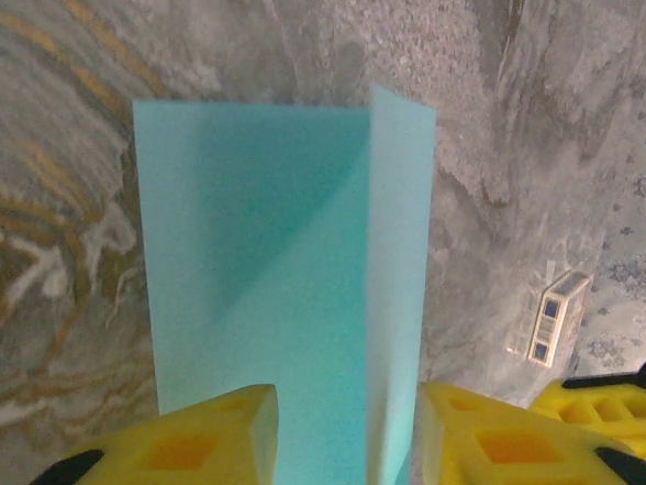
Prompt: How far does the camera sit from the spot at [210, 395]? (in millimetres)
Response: 91 mm

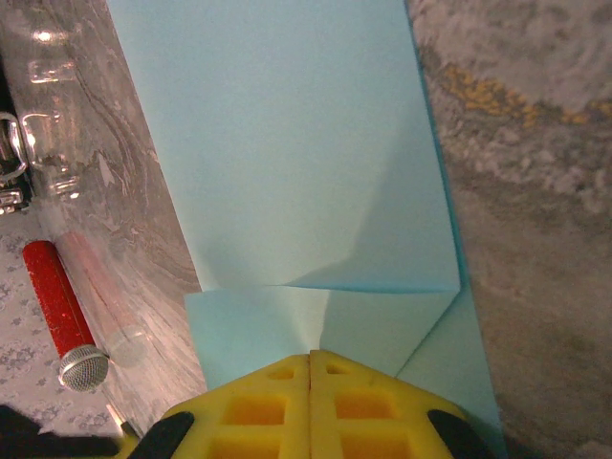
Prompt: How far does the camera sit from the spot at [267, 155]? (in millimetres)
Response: 84 mm

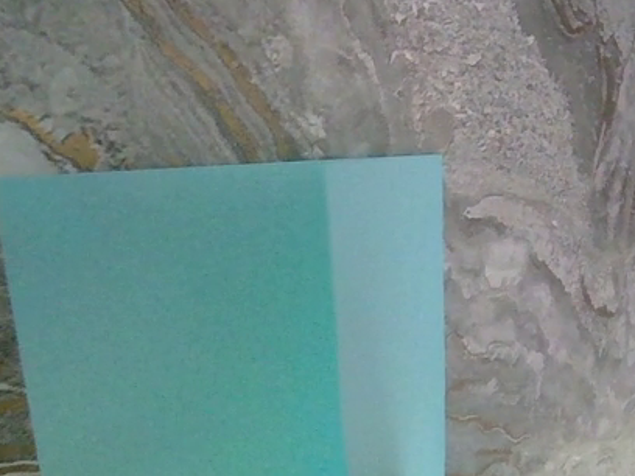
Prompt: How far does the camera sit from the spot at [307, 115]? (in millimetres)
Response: 123 mm

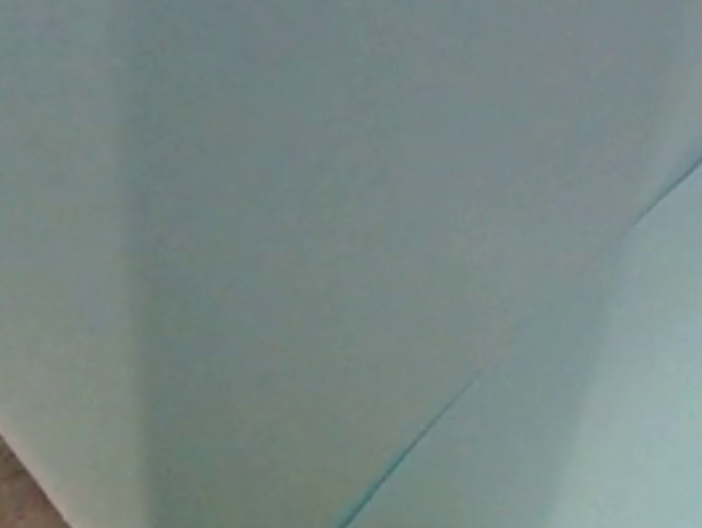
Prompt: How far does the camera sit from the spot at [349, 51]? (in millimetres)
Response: 85 mm

